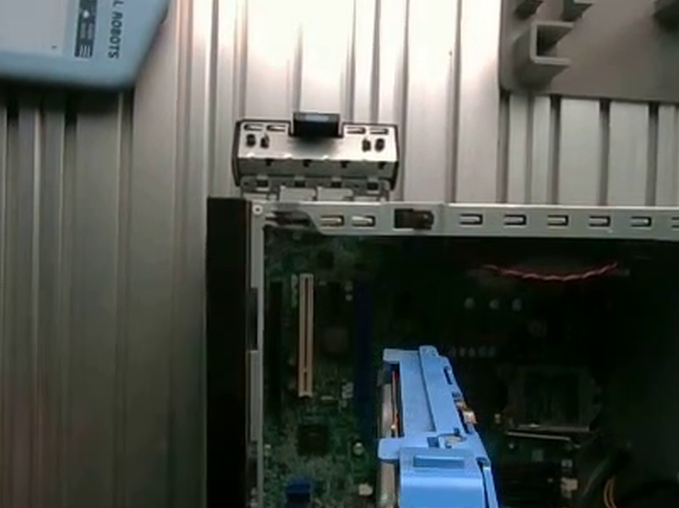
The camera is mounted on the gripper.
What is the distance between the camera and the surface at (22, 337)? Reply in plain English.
490 mm, roughly.
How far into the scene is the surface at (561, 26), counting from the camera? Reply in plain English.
I'd estimate 460 mm.
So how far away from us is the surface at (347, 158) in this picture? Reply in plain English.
About 365 mm.
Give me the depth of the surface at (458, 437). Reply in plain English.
Approximately 166 mm.
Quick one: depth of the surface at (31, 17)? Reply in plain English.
Roughly 460 mm from the viewpoint.
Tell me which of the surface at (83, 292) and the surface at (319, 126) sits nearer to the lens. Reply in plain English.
The closer one is the surface at (319, 126).
